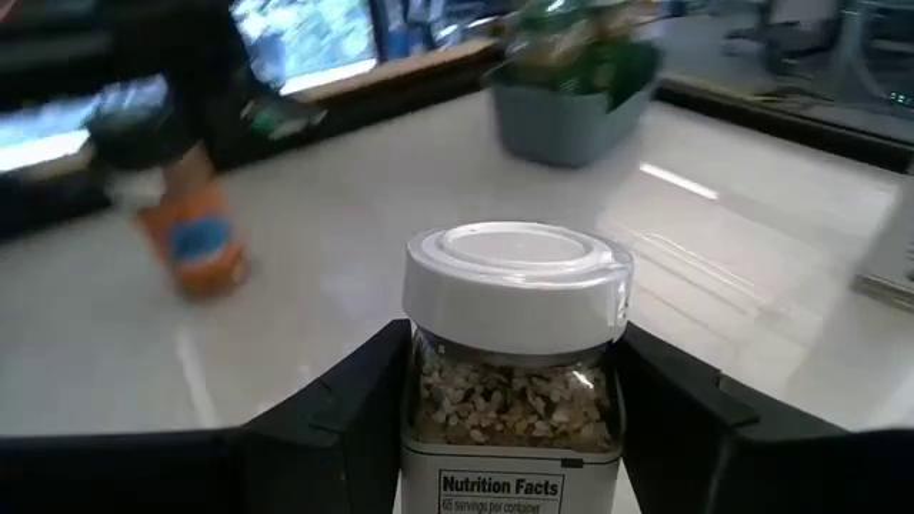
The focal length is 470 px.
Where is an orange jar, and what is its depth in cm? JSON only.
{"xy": [153, 157], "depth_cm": 22.3}
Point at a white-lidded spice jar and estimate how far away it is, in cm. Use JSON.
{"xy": [516, 286], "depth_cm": 7.7}
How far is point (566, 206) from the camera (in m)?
0.33
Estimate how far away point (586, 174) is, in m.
0.37
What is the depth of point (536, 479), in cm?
8.2
